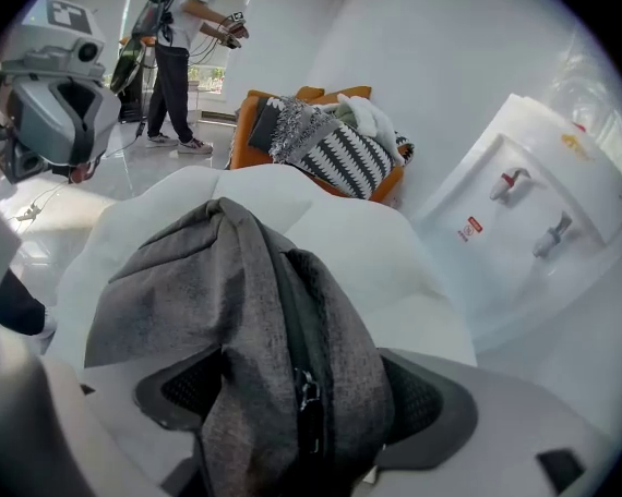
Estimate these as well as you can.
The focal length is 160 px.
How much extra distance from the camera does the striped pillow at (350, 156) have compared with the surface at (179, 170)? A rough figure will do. ~17 centimetres
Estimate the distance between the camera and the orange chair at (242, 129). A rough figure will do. ~41 centimetres
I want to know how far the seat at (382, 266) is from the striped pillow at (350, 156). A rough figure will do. ~45 centimetres
